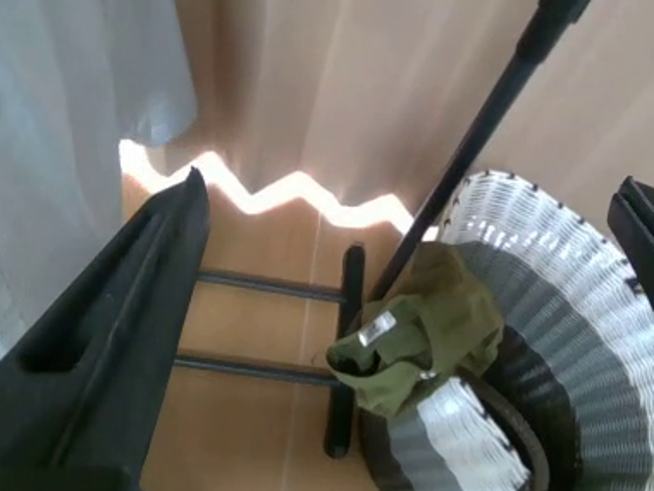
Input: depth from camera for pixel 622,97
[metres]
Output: about 0.809 m
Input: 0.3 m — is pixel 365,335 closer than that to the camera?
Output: no
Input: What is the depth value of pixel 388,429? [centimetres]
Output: about 80.6 cm
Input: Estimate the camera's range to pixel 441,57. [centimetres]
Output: about 75.8 cm
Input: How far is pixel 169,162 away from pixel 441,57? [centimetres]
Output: about 56.7 cm
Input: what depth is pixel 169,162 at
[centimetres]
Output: about 108.0 cm
